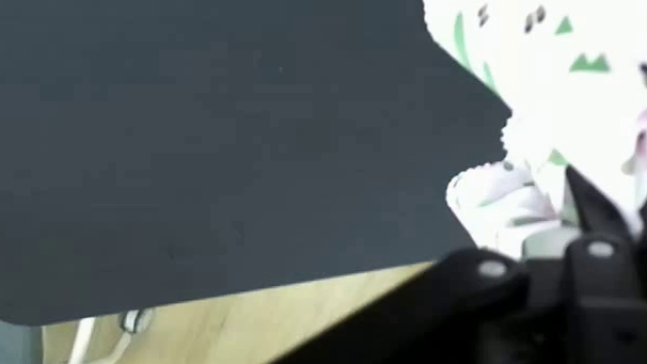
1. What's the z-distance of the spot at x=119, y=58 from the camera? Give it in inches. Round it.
Its depth is about 24 in.
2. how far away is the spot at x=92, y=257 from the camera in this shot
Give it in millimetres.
Approximately 736 mm.
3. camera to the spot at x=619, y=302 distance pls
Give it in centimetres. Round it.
Looks like 10 cm.
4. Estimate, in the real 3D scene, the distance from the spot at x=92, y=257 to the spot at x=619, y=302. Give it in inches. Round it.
I get 27 in.
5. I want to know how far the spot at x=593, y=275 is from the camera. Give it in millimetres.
Roughly 115 mm.
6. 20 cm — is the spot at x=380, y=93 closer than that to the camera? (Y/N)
N
